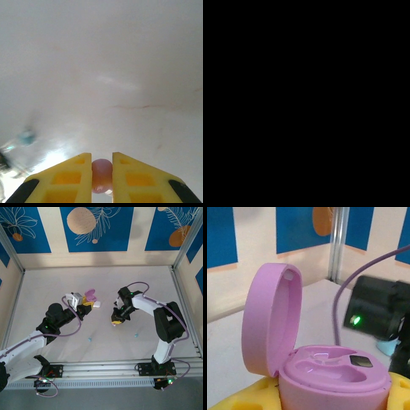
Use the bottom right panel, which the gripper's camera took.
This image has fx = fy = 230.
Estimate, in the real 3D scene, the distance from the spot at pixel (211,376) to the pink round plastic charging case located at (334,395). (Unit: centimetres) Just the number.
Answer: 44.3
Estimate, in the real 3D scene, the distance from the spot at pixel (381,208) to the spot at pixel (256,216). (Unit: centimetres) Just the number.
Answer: 39.4
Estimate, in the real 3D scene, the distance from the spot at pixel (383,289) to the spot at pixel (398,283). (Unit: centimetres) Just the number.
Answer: 3.0
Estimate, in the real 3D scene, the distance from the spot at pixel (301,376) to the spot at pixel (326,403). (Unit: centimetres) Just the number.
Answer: 1.1
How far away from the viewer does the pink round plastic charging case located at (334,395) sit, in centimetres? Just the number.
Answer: 6.2
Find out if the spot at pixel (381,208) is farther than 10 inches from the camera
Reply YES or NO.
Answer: YES
